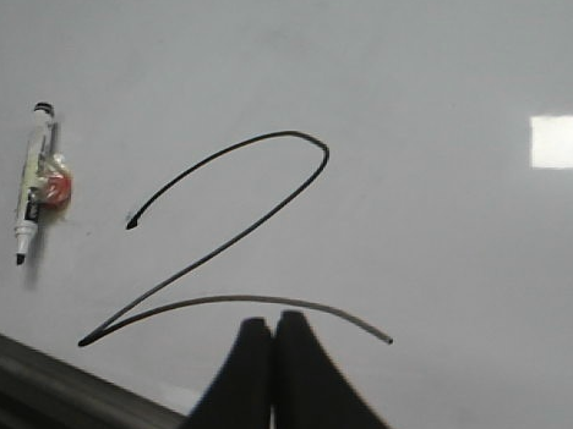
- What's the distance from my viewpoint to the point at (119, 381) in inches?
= 14
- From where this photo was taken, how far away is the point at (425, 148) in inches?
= 13
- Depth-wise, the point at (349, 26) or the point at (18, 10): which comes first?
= point at (349, 26)
